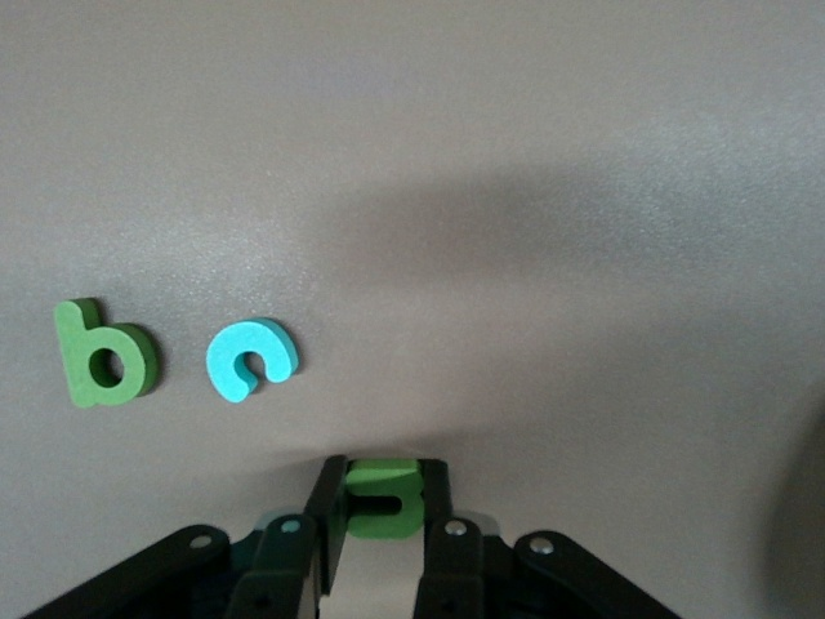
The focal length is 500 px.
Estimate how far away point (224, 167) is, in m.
0.146
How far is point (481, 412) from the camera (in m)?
0.156
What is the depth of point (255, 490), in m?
0.159
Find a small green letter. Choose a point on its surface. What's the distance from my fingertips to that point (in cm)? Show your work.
Where the fingertips would meet: pixel (385, 503), depth ≈ 16.4 cm
Small green letter: pixel (87, 341), depth ≈ 14.6 cm
Ahead = object depth − fingertip depth = 14.6 − 16.4 = -1.8 cm
Right of the fingertips ≈ -8.7 cm
Down from the fingertips ≈ -5.5 cm
Total distance = √(ahead² + right² + down²) = √((-1.8)² + (-8.7)² + (-5.5)²) = 10.4 cm
